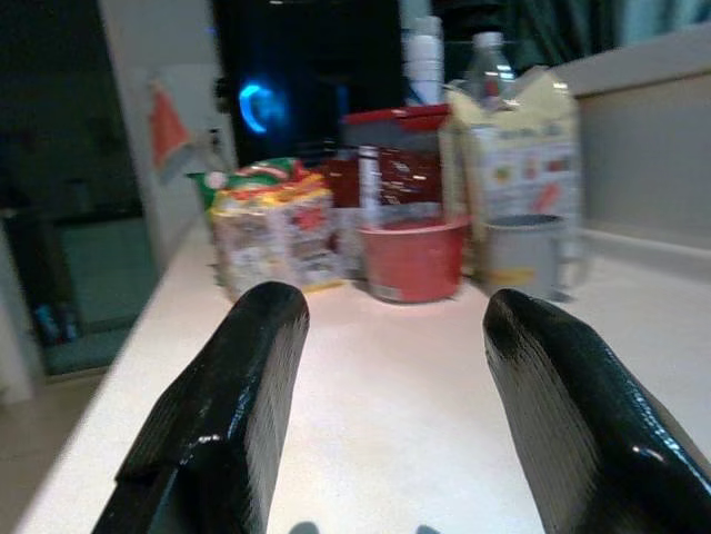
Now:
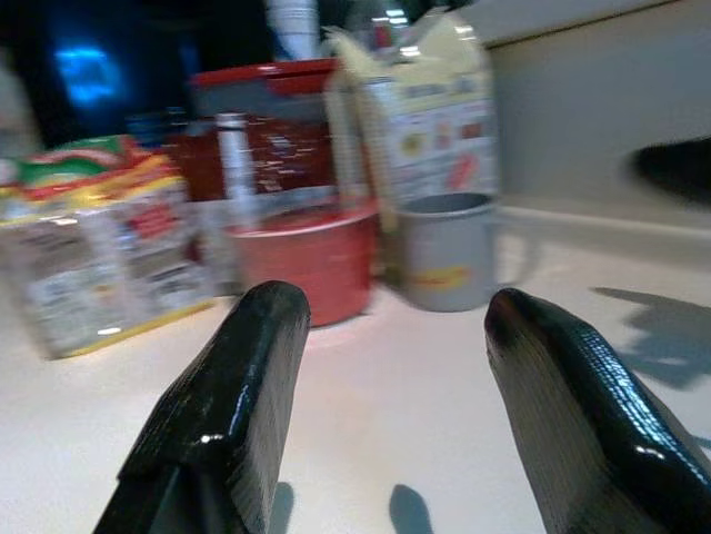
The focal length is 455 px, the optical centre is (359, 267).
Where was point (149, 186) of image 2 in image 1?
[308, 194]
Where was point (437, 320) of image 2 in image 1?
hidden
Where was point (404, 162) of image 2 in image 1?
[496, 188]
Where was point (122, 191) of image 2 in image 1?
[291, 197]
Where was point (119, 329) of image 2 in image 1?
hidden
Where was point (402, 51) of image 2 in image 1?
[505, 101]
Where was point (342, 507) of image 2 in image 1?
[411, 388]
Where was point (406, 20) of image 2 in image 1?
[512, 75]
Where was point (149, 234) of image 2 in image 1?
[305, 227]
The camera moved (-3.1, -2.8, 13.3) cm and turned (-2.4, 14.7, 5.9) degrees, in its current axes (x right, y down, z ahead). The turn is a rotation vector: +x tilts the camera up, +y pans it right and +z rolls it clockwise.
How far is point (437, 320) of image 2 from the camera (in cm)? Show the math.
Match in image 1: hidden, so can't triangulate
Depth by eye ≈ 34.3 cm
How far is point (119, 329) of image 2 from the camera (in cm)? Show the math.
Match in image 1: hidden, so can't triangulate
Depth by eye ≈ 38.0 cm
